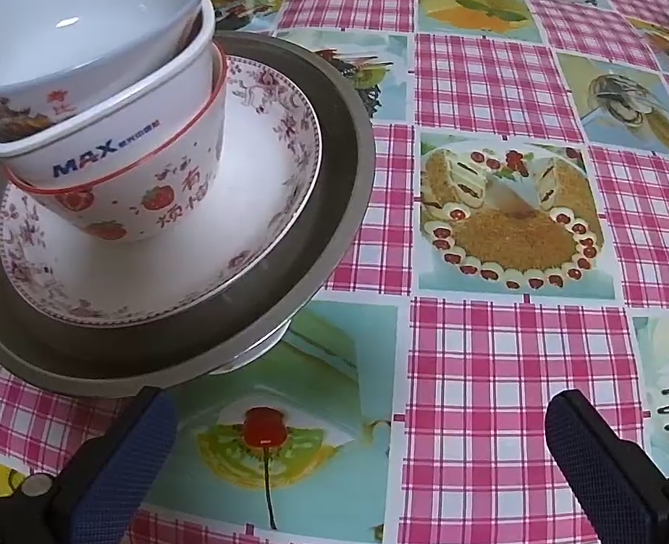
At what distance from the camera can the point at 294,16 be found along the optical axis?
1.196 ft

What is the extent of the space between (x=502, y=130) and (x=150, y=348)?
0.25 meters

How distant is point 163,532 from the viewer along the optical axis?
6.55 inches

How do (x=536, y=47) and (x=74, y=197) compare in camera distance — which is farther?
(x=536, y=47)

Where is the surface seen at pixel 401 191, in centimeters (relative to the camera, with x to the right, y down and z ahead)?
(3.9, -4.7, 25.5)

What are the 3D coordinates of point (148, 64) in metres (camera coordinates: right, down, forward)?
(-0.061, -0.066, 0.124)

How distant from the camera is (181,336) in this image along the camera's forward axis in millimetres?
159

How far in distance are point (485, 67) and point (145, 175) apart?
277 millimetres

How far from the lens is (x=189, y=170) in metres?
0.18

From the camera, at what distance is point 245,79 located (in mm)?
244

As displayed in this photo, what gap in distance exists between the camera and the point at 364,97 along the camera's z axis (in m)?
0.30

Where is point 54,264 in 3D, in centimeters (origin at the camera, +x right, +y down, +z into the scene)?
(-14.6, -0.3, 19.9)

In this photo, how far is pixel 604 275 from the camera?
0.716 ft

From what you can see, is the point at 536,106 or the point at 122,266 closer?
the point at 122,266

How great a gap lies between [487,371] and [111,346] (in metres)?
0.17

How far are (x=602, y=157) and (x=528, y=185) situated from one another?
7.1cm

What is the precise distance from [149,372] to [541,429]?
0.17m

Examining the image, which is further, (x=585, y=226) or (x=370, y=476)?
(x=585, y=226)

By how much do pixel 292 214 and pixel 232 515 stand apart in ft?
0.44

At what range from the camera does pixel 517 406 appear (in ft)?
0.62

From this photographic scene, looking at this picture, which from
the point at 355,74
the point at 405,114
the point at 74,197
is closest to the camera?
the point at 74,197

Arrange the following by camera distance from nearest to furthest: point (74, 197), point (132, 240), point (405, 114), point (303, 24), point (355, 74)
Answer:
1. point (74, 197)
2. point (132, 240)
3. point (405, 114)
4. point (355, 74)
5. point (303, 24)

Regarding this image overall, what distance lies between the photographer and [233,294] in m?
0.17
